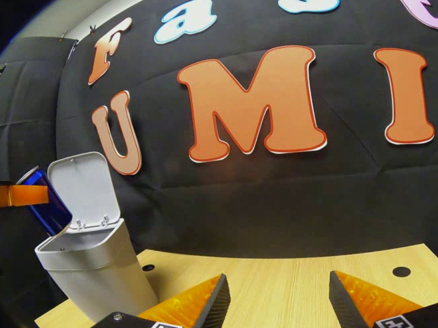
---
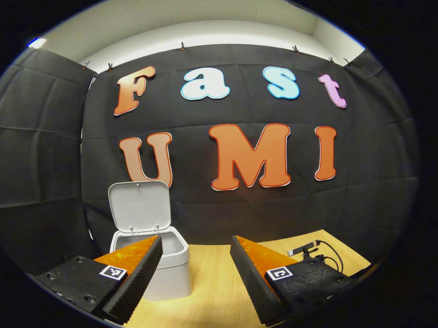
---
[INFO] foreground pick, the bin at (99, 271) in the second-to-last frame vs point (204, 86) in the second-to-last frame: bin at (99, 271) in the second-to-last frame
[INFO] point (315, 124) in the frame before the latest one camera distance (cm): 46
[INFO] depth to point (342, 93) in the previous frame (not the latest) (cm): 42
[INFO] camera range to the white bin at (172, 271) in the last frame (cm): 33
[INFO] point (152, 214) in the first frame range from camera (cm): 72
